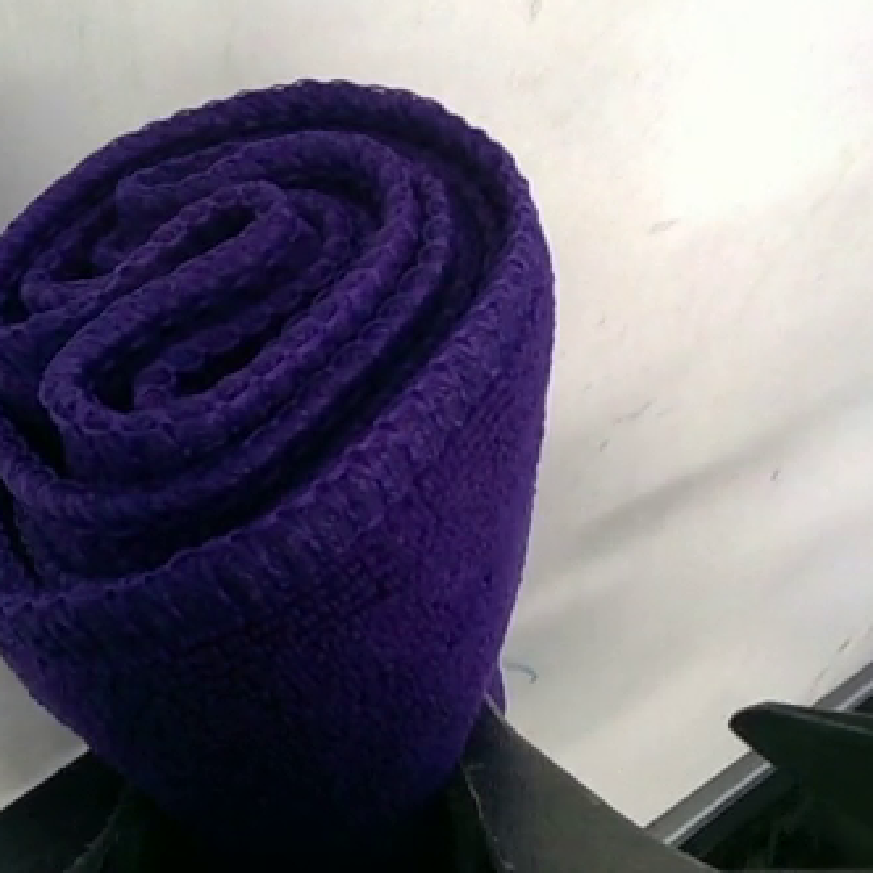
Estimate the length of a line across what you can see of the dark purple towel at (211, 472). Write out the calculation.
Actual size ≈ 7.2 cm
Opposite edges: (166, 809), (263, 92)
Size in pixels = √((263 - 166)² + (809 - 92)²) = 724 px
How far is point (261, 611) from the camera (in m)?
0.077
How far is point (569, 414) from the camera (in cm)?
29.6
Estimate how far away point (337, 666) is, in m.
0.083
